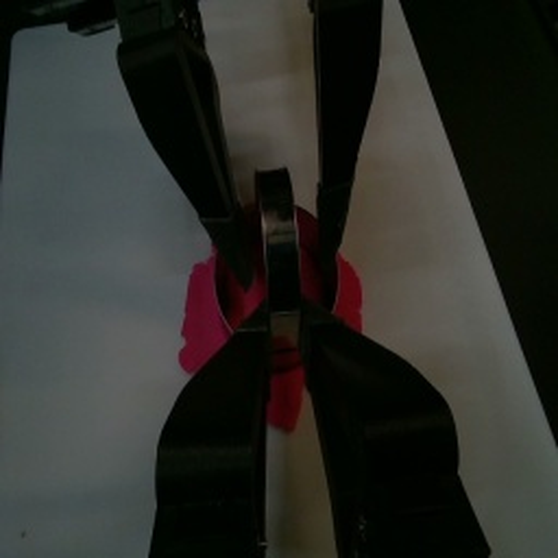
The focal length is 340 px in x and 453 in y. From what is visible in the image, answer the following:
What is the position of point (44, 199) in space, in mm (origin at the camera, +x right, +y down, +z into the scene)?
(-122, -32, 174)

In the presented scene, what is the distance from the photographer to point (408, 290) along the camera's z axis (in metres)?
0.176

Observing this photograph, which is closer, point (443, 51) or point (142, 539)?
point (142, 539)

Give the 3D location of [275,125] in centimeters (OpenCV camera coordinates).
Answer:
(-0.3, -6.6, 19.0)

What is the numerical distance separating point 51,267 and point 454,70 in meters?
0.241

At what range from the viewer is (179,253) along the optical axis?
173 mm

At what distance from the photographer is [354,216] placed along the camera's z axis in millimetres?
182

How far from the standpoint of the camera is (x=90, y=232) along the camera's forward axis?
17.3cm

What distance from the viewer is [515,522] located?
0.157m

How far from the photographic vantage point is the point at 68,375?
0.516ft

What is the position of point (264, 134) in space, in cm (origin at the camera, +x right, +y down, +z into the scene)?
(-0.9, -6.2, 18.8)

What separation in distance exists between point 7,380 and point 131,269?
65 mm

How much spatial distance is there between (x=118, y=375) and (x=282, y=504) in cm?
8.7

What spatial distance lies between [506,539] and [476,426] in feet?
0.126

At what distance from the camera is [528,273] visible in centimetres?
18.2

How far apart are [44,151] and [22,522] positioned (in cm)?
13.4

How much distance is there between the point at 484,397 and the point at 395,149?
0.108 metres

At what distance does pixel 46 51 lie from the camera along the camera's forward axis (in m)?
0.190

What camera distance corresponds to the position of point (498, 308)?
0.581ft
